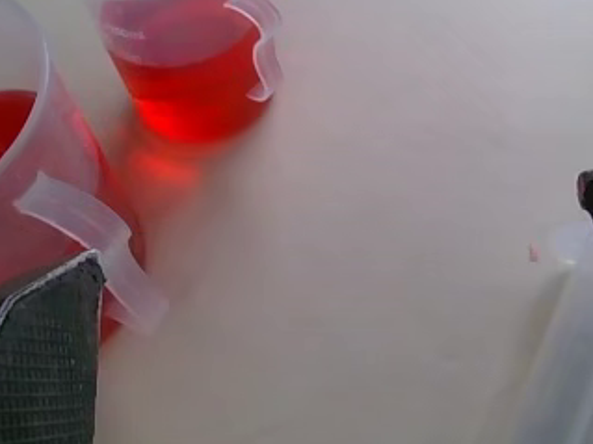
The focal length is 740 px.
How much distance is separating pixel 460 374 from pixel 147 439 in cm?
9.7

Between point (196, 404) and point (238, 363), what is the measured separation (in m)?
0.018

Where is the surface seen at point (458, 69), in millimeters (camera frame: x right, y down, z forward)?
(63, -59, 285)

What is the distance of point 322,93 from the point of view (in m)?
0.282

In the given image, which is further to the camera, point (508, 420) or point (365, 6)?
point (365, 6)

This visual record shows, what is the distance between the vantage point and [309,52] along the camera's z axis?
29.1 cm

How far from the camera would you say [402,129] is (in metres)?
0.274

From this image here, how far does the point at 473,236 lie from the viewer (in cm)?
25.2

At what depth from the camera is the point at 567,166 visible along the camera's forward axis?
260mm

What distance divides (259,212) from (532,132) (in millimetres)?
103

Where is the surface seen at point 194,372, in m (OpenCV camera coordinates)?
(-0.032, 0.047, 0.232)

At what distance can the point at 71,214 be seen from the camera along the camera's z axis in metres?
0.187

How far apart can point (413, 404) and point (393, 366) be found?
0.52 inches

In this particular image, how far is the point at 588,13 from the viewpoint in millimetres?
291

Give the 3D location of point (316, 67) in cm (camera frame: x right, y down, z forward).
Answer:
(0.8, -6.1, 28.8)

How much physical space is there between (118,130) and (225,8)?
0.076 metres

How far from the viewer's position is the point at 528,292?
241 mm

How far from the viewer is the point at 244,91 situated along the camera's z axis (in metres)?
0.264

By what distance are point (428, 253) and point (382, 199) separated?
0.026 metres
